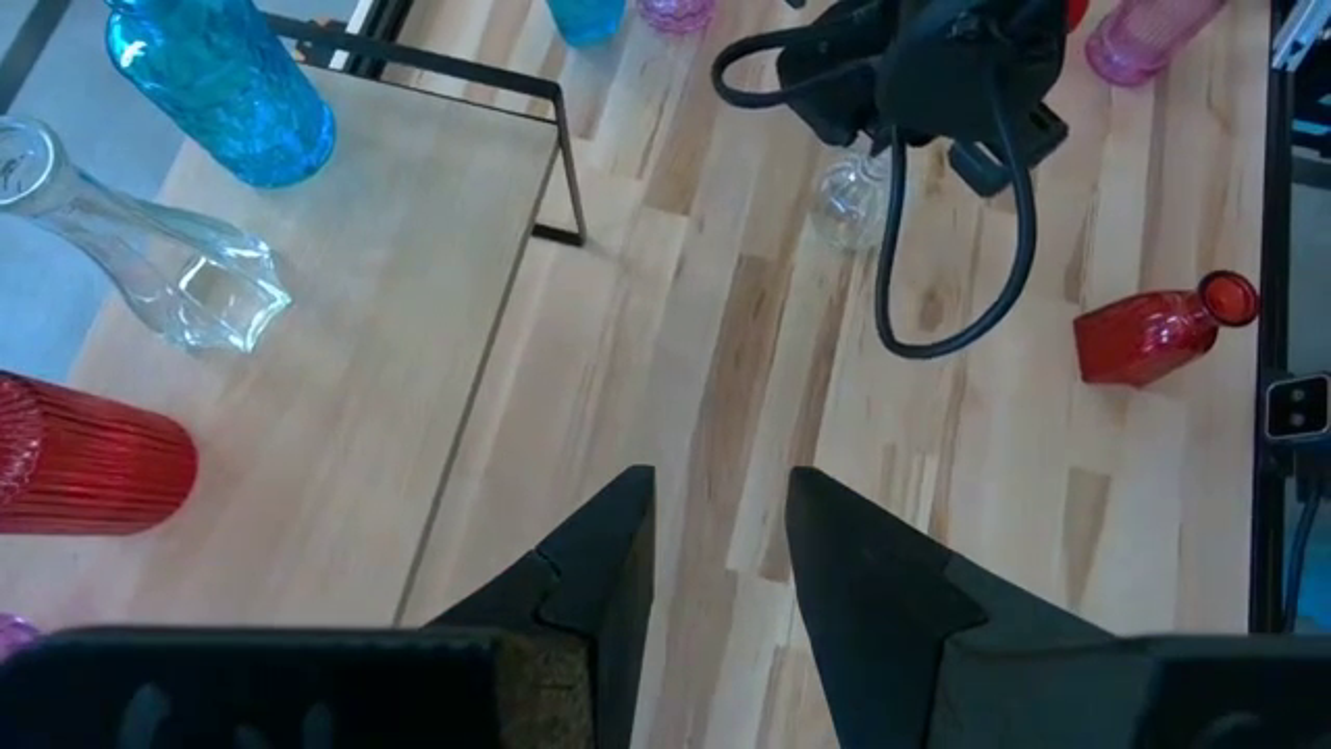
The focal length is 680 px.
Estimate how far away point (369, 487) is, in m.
0.33
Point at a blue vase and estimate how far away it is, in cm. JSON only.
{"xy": [196, 50], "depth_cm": 27.9}
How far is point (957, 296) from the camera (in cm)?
51.6
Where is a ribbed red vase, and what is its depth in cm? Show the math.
Pixel: (98, 458)
Endpoints: (98, 398), (98, 533)
Apparent span = 533 - 398 = 135 px
Real span: about 5.8 cm
Distance from the camera = focal length * real span / apparent span = 680 * 5.8 / 135 = 29.2 cm
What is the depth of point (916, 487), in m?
0.48
